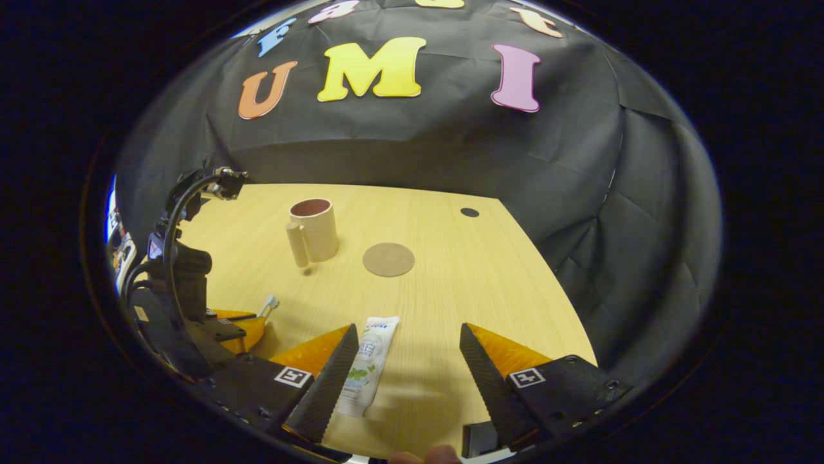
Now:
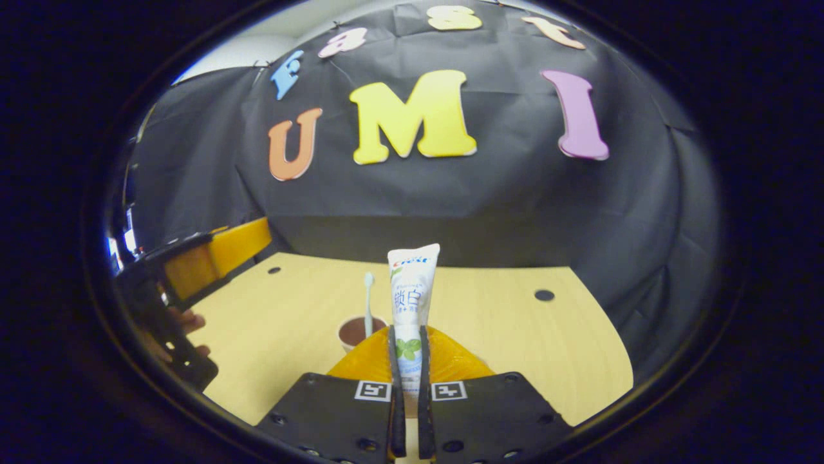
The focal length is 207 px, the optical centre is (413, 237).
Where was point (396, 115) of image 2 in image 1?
[360, 66]
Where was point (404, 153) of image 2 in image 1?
[360, 93]
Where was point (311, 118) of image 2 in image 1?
[285, 69]
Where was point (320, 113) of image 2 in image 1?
[295, 64]
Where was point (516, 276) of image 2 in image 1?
[446, 196]
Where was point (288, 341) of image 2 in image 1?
[249, 242]
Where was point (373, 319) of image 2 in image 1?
[321, 200]
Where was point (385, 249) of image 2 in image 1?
[334, 170]
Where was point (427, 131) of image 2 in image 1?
[383, 78]
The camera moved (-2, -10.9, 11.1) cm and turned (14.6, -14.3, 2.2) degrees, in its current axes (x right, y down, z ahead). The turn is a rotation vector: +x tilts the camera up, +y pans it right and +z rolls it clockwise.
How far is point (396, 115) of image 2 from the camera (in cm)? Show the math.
In image 1: (360, 66)
Lens distortion: too large to triangulate
Estimated depth ≈ 48.3 cm
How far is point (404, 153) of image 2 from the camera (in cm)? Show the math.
In image 1: (360, 93)
Lens distortion: too large to triangulate
Estimated depth ≈ 51.4 cm
